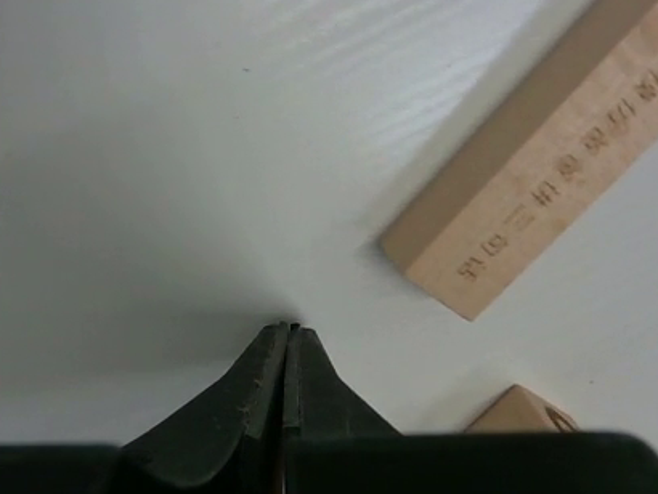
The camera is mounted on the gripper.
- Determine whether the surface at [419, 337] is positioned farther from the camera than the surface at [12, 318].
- yes
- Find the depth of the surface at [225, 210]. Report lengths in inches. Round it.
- roughly 5 inches
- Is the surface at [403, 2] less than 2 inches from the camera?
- no
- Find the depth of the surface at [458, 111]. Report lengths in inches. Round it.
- roughly 5 inches
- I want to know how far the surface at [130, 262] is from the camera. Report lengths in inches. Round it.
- roughly 5 inches
